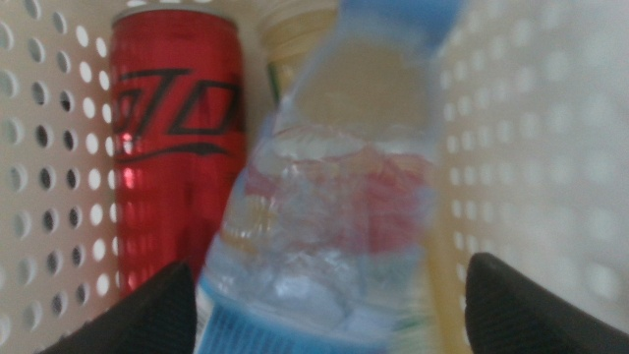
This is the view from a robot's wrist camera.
### Give me the depth of the red can @ (177, 147). Reply in plain English.
I'd say 18.6 cm.

### Give me the depth of the spot at pixel (557, 107). Reply in plain English.
I'd say 14.4 cm.

### Give me the depth of the spot at pixel (188, 316). Reply in plain English.
I'd say 11.2 cm.

### Give me the depth of the spot at pixel (295, 325). Reply in plain English.
I'd say 15.9 cm.

